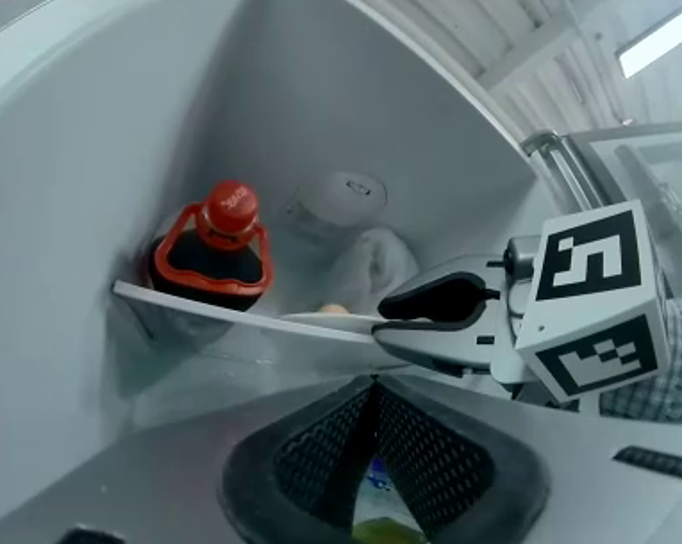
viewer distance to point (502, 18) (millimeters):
995
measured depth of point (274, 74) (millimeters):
218
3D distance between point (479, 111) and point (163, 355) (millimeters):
531
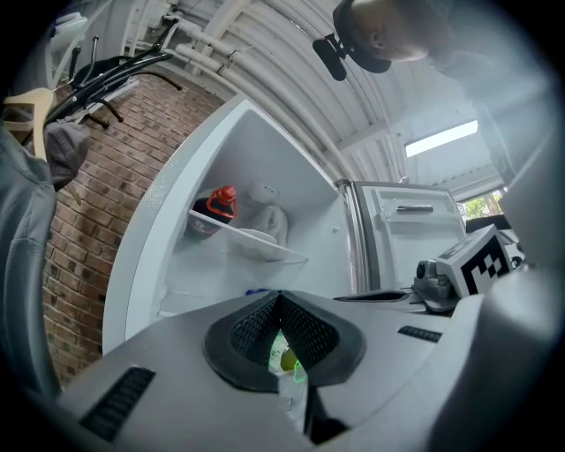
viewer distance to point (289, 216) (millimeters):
614
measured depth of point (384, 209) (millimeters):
342
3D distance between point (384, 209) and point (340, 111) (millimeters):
1681
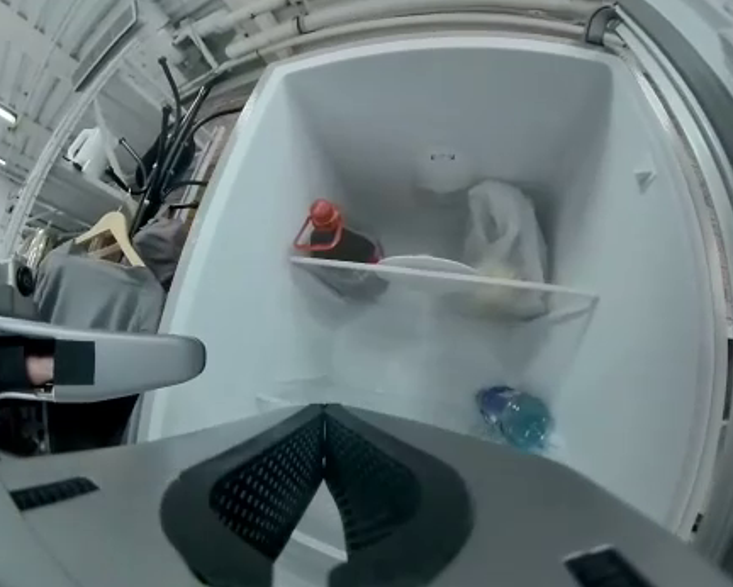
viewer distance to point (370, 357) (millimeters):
588
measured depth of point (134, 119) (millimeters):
733
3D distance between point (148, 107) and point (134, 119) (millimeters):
134
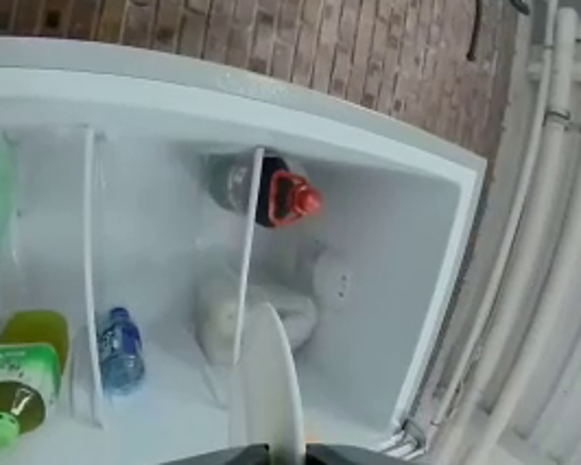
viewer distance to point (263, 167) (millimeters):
450
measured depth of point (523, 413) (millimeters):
1439
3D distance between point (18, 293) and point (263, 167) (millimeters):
518
